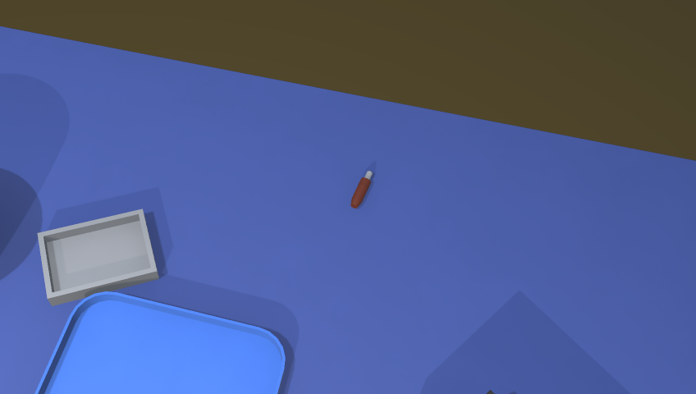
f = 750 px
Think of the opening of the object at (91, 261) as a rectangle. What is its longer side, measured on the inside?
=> roughly 81 millimetres
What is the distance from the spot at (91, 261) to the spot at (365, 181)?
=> roughly 256 millimetres
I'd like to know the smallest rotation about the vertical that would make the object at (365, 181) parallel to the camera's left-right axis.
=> roughly 68 degrees
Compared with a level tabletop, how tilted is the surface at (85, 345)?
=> roughly 0 degrees
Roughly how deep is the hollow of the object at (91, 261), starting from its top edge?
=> roughly 11 millimetres
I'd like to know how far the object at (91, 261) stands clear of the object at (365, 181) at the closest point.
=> roughly 183 millimetres
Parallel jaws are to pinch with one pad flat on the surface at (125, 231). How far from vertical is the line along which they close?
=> roughly 0 degrees
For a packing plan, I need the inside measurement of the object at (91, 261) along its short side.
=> roughly 55 millimetres
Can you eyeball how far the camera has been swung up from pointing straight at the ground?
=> roughly 31 degrees
